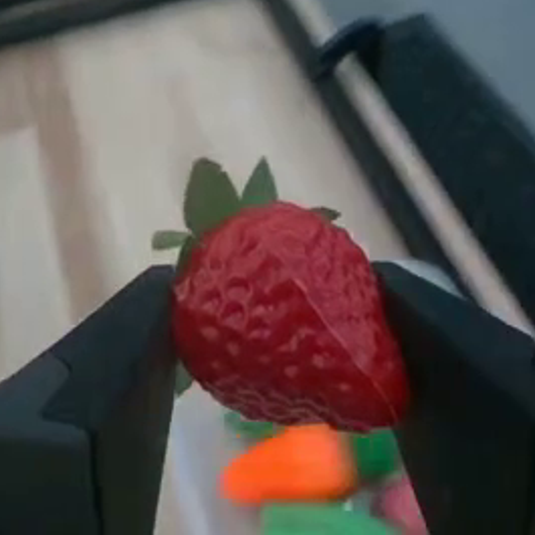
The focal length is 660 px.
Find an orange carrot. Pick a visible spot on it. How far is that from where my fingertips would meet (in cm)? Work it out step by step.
Where the fingertips would meet: at (274, 288), depth ≈ 10.9 cm
Orange carrot: at (295, 467), depth ≈ 33.5 cm
Ahead = object depth - fingertip depth = 33.5 - 10.9 = 22.6 cm
Right of the fingertips ≈ 3.3 cm
Down from the fingertips ≈ 13.0 cm
Total distance = √(ahead² + right² + down²) = √(22.6² + 3.3² + 13.0²) = 26.3 cm
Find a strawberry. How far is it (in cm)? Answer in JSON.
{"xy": [281, 334], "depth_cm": 8.6}
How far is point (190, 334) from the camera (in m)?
0.092
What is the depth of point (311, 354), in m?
0.084
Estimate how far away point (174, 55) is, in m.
0.578
